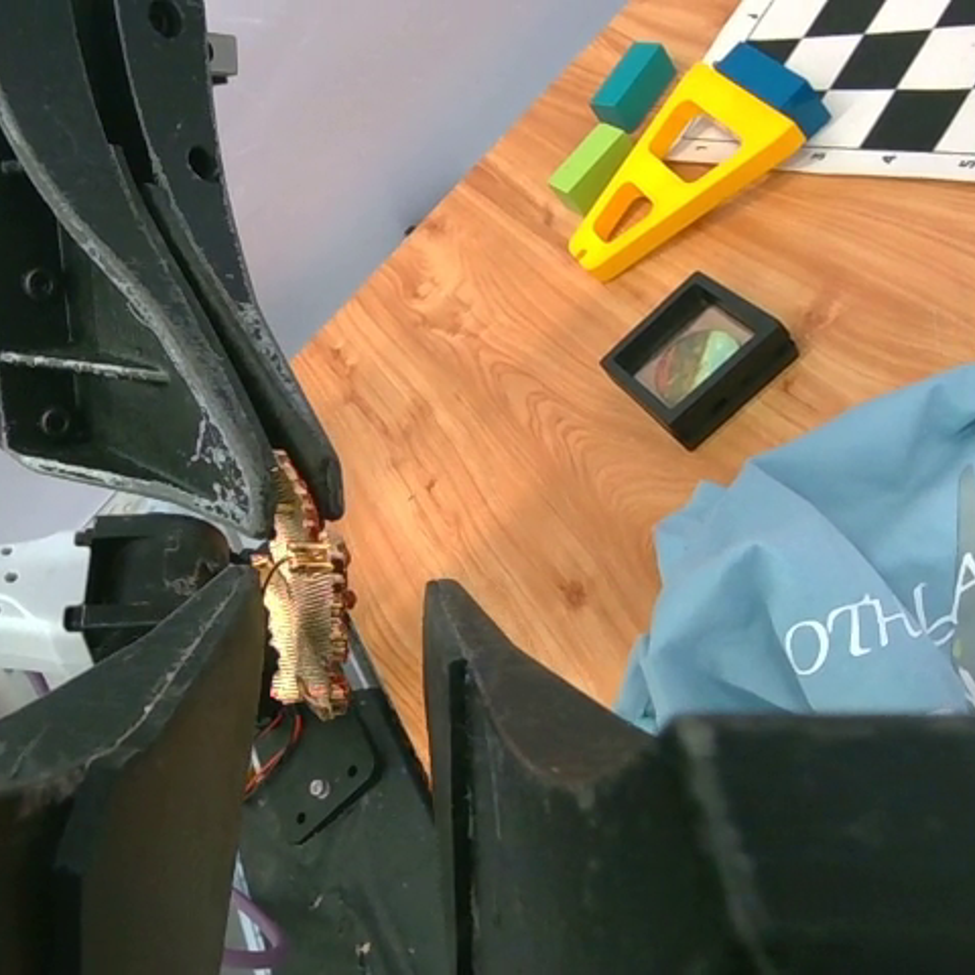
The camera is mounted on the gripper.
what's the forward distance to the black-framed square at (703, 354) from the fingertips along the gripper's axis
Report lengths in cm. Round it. 24
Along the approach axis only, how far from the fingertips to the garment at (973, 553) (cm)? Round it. 7
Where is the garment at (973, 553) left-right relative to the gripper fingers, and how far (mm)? right 188
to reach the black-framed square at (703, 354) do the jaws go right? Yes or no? yes
